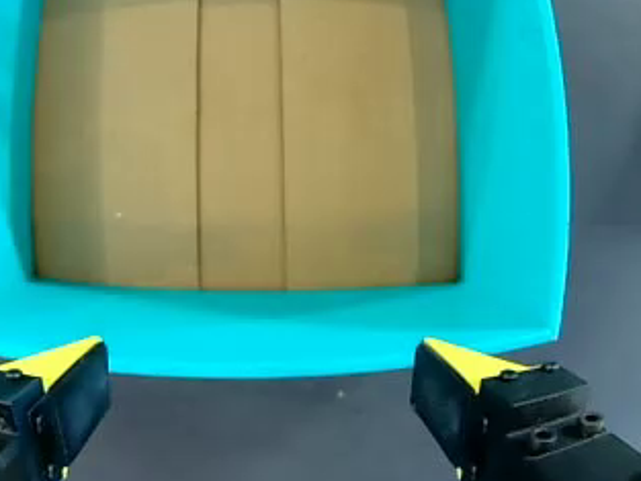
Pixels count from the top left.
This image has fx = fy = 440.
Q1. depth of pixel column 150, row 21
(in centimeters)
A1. Looks like 29.3 cm.

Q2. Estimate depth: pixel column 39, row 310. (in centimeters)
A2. About 24.8 cm from the camera.

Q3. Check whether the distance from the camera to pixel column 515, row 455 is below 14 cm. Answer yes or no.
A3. yes

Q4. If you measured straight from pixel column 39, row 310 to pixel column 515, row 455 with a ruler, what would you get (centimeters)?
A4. Best guess: 28.8 cm.

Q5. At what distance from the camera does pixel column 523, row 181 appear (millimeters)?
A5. About 256 mm.

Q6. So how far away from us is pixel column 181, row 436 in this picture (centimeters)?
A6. 35.1 cm.

